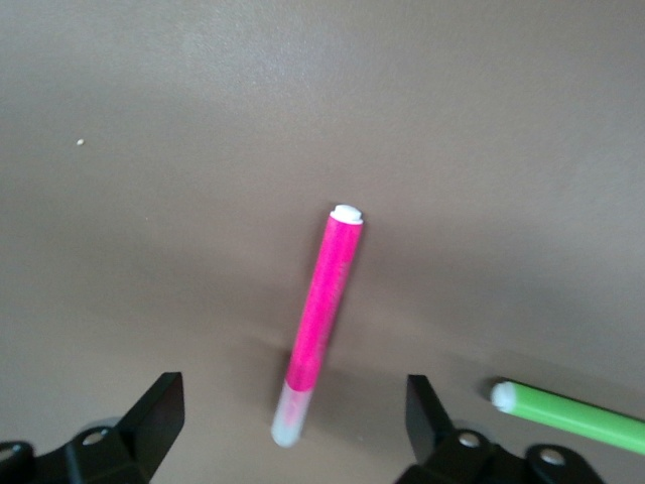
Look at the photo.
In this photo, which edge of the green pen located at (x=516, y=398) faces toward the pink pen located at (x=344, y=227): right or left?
Left.
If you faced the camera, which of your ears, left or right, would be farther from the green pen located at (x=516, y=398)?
Right.
